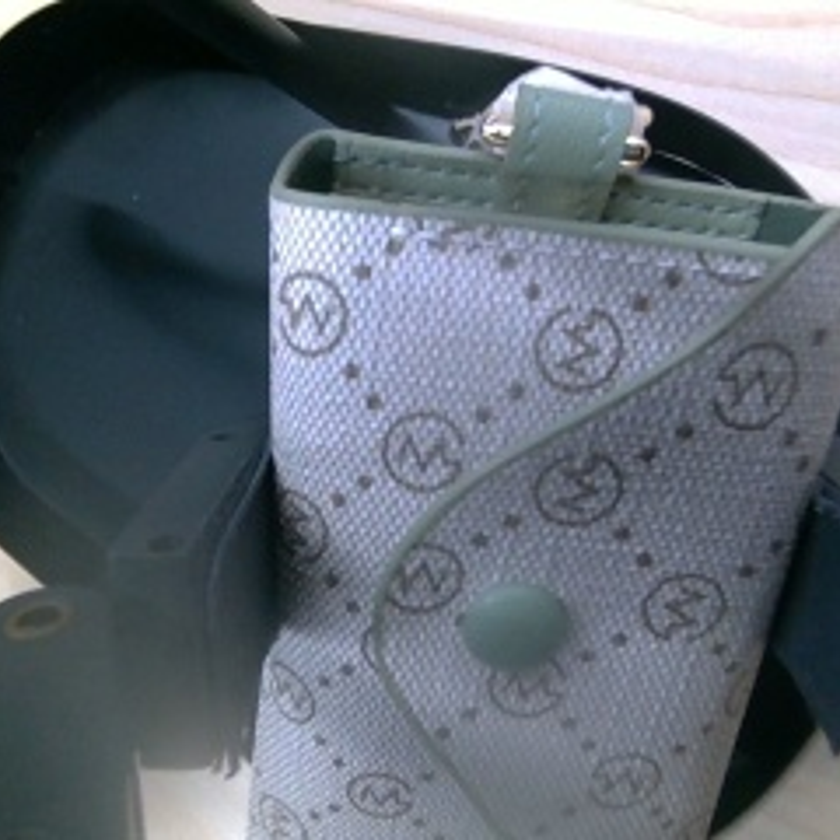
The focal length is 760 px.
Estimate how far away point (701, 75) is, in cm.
16.1
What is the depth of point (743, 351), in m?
0.065
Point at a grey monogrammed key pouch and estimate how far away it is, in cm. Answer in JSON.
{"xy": [568, 344], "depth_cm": 6.7}
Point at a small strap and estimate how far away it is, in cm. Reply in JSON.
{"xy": [572, 166], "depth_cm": 6.7}
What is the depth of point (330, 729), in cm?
8.4
